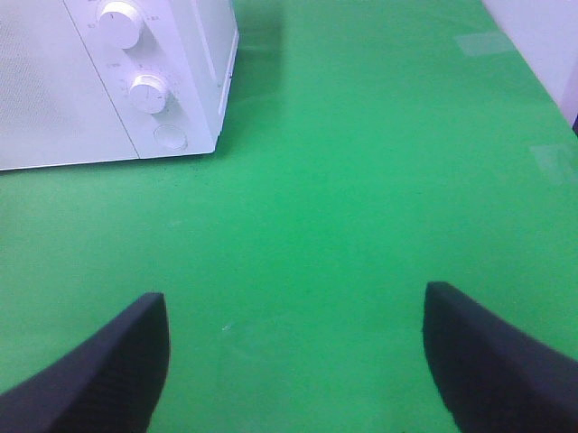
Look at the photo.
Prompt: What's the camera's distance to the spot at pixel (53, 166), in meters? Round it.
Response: Roughly 0.58 m

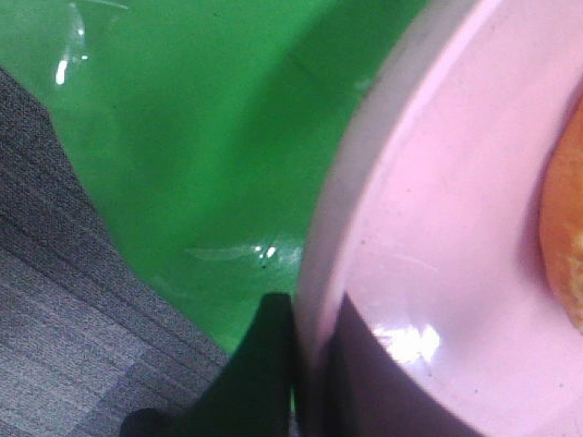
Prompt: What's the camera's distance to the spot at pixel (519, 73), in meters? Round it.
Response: Roughly 0.11 m

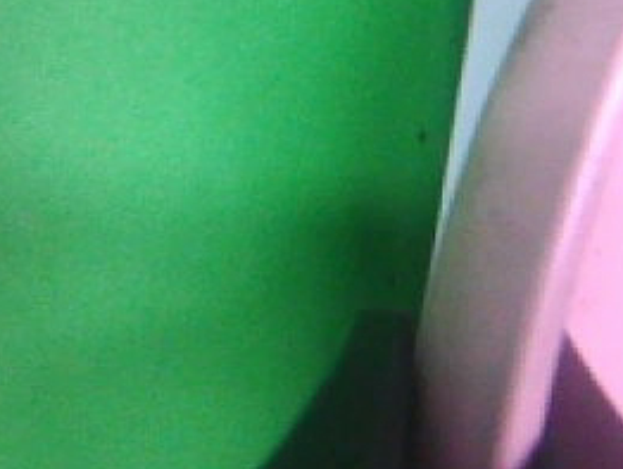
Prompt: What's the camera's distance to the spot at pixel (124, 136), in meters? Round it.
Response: Roughly 0.18 m

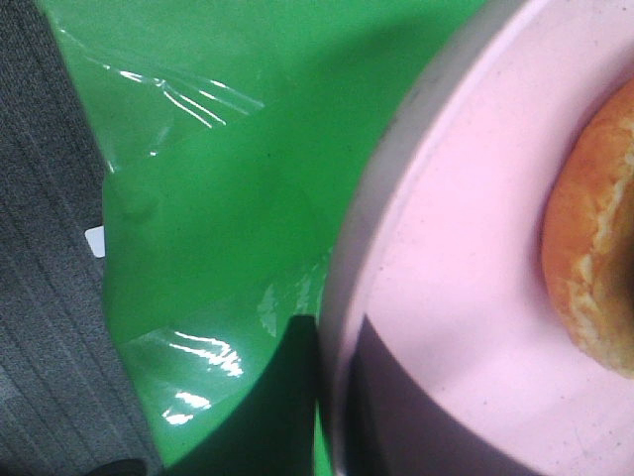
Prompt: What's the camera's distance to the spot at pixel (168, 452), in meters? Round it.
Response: Roughly 0.26 m

